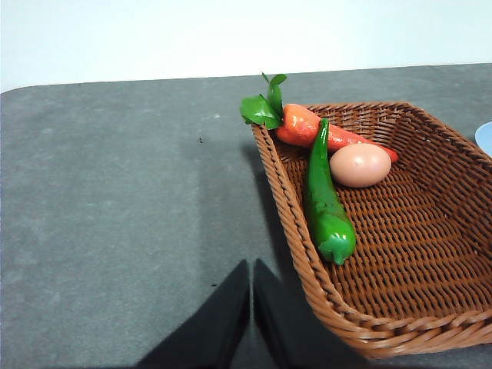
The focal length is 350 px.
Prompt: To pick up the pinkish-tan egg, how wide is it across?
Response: about 2.3in

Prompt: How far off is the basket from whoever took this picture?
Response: about 9.9in

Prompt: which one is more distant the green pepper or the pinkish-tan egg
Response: the pinkish-tan egg

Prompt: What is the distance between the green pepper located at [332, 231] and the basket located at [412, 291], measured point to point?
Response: about 2.8in

